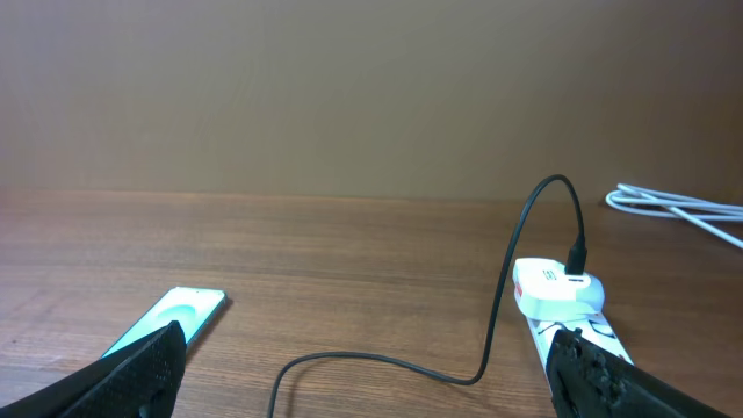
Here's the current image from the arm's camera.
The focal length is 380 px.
[request] what sideways move puts the gripper in line with the phone at (189,305) (centimetres)? Digits only. Count right as positive.
[reply] -18.3
[request] fingertips to the phone at (189,305), forward component along the gripper's pointing direction only (centimetres)? Digits only.
[reply] 23.2
